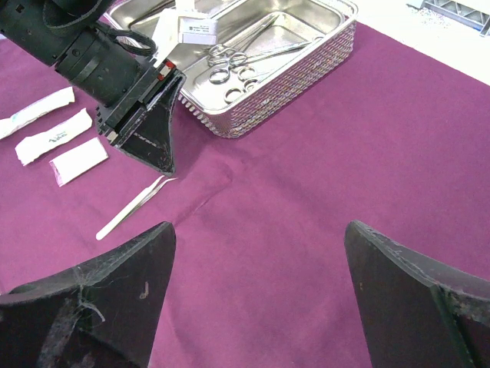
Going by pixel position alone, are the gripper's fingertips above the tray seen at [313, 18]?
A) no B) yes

A)

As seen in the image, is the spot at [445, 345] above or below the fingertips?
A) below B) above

A)

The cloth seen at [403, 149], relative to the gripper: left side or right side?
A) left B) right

B)

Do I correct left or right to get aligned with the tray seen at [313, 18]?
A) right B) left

A)

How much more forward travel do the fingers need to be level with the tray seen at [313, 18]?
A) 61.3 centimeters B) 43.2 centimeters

B)

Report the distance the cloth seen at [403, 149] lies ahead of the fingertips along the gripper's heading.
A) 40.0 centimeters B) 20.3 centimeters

B)

